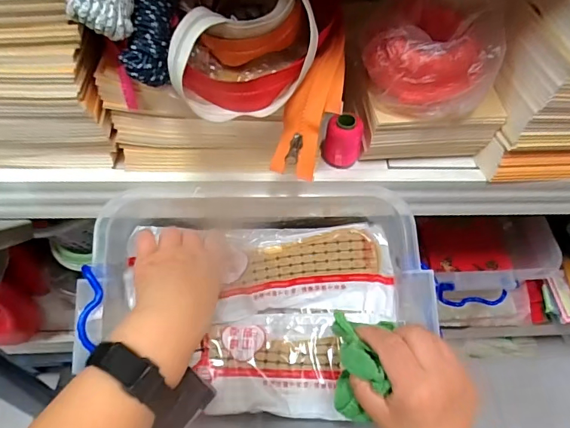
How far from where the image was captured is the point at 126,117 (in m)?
0.386

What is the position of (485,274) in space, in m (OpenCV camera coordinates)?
(0.300, 0.091, 0.655)

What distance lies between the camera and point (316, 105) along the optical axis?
354 mm

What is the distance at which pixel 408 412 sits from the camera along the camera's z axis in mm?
337

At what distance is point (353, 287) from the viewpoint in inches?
18.66

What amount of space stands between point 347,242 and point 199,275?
0.162 m

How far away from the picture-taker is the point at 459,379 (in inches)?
13.76

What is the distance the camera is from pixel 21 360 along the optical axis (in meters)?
0.753

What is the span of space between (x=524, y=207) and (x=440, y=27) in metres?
0.374

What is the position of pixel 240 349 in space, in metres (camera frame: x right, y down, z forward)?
(-0.049, 0.149, 0.481)

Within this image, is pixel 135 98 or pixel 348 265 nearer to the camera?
pixel 135 98

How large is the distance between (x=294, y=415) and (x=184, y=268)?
0.202m

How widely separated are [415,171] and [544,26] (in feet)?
0.600

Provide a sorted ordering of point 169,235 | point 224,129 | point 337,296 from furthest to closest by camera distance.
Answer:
point 337,296 > point 169,235 > point 224,129

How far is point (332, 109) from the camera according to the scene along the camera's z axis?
0.357 m

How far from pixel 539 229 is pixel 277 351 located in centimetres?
43.9

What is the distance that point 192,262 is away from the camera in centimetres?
40.9

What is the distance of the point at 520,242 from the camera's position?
26.24 inches

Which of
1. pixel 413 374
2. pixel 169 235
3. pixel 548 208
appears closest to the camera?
pixel 413 374

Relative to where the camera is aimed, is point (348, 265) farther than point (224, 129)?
Yes

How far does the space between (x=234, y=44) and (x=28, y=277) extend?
1.913 feet

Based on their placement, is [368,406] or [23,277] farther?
[23,277]

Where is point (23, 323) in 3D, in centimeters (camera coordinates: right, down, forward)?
(-43.8, 18.3, 73.2)
